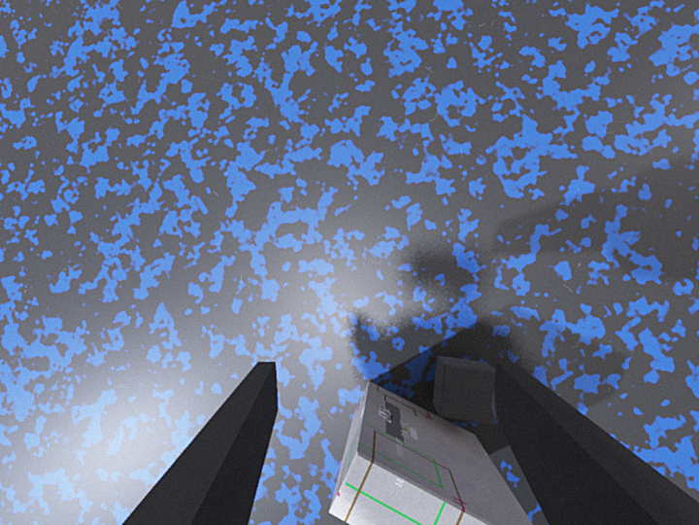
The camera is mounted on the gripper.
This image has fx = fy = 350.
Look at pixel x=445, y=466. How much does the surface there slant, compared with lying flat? Approx. 90 degrees.
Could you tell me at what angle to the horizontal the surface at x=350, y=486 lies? Approx. 0 degrees.
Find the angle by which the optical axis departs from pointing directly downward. Approx. 8 degrees.
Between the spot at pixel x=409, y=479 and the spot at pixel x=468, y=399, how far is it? Approx. 3 in.
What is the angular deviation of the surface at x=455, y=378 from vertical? Approx. 90 degrees.
